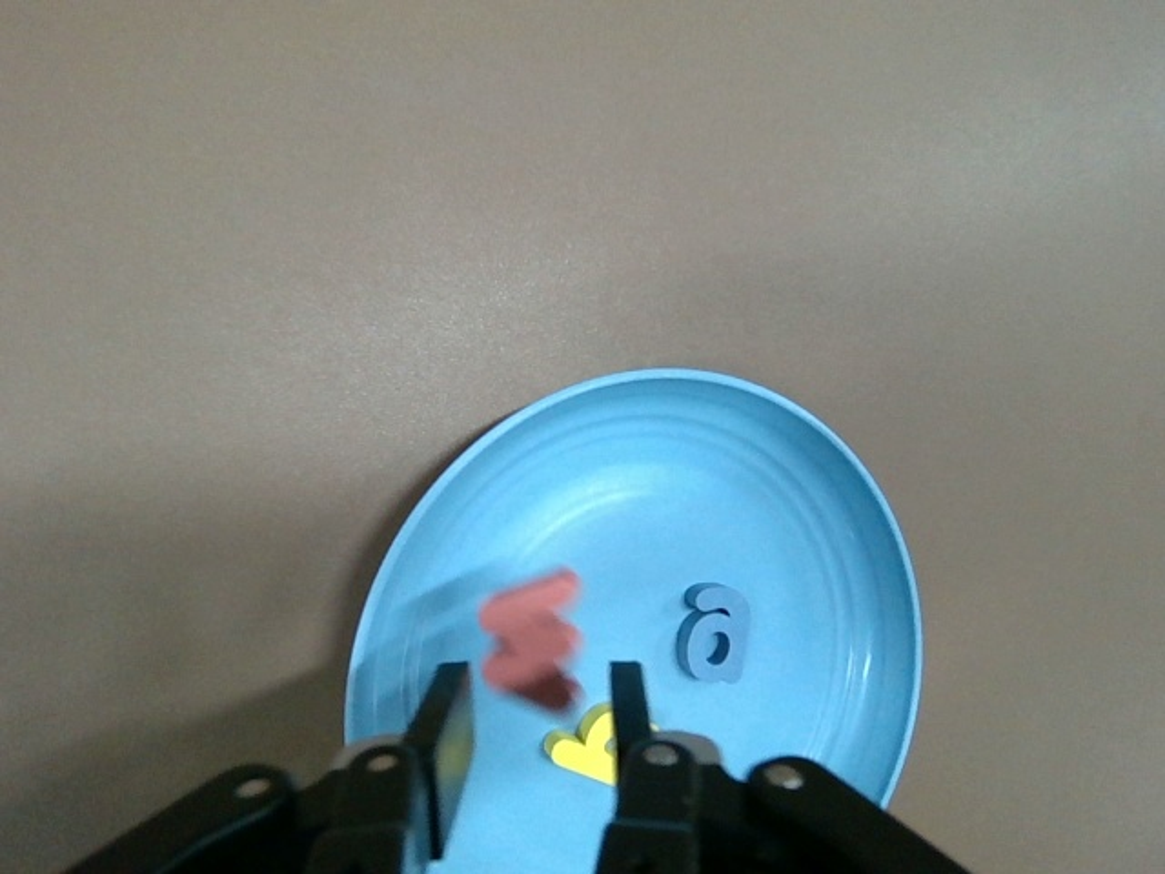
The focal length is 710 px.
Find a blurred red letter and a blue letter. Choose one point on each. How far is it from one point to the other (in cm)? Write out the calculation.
Blurred red letter: at (534, 638), depth ~ 22.1 cm
Blue letter: at (710, 634), depth ~ 24.2 cm
Difference in the image plane ~ 5.9 cm
Depth difference = 24.2 - 22.1 = 2.1 cm
Straight-line distance = sqrt(difference in the image plane**2 + depth difference**2) = sqrt(5.9**2 + 2.1**2) = 6.3 cm
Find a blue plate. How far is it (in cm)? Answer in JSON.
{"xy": [730, 474], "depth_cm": 24.5}
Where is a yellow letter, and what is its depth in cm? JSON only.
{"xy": [588, 749], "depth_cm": 22.4}
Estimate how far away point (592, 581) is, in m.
0.232
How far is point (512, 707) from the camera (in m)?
0.222
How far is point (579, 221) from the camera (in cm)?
23.5
